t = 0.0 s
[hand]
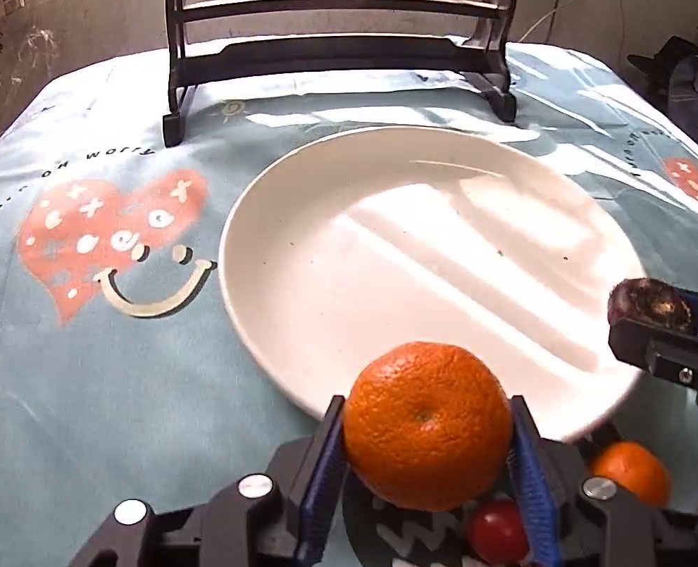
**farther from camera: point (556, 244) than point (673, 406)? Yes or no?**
yes

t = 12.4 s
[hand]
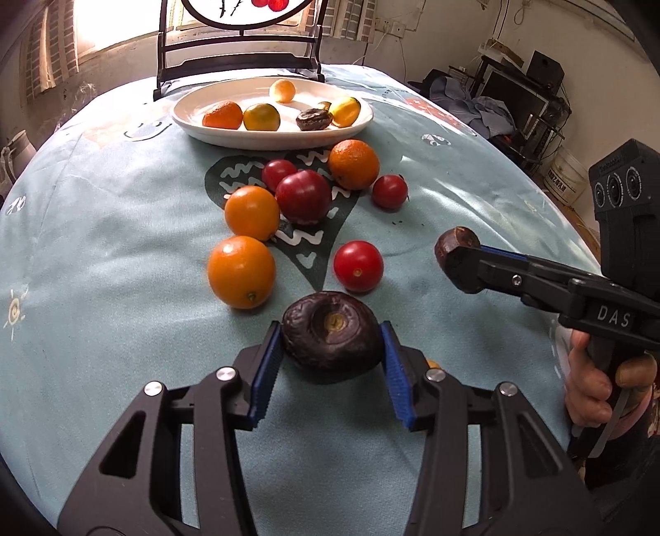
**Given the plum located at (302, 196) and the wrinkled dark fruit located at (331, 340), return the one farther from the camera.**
plum

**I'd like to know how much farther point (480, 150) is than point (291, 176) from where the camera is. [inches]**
8.0

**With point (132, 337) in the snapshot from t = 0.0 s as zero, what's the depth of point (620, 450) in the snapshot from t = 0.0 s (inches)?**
-2.7

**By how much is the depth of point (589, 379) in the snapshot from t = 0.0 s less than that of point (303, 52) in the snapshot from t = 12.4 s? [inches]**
26.8

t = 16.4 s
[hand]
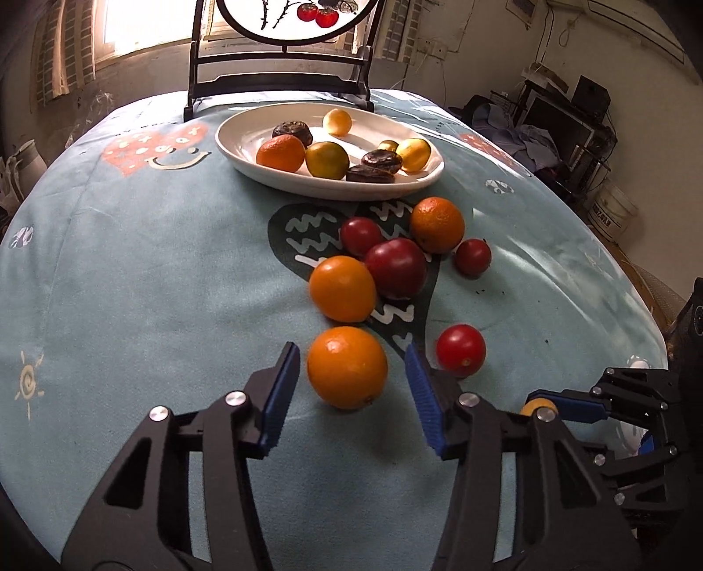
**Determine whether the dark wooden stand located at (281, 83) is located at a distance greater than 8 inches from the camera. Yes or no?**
yes

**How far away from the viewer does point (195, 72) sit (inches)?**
12.3

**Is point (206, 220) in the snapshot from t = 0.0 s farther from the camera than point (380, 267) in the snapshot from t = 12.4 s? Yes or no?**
yes

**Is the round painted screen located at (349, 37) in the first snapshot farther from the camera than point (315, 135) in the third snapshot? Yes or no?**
yes

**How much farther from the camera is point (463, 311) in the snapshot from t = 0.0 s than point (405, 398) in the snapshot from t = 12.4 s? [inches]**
6.6

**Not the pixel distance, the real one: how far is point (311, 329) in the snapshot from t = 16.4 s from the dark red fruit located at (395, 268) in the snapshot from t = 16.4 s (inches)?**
2.3

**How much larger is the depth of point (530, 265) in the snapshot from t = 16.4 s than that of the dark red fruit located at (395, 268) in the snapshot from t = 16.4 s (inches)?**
2.9

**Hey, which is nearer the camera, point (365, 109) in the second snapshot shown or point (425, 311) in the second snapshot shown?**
point (425, 311) in the second snapshot shown

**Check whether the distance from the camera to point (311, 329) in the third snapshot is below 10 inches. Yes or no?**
yes

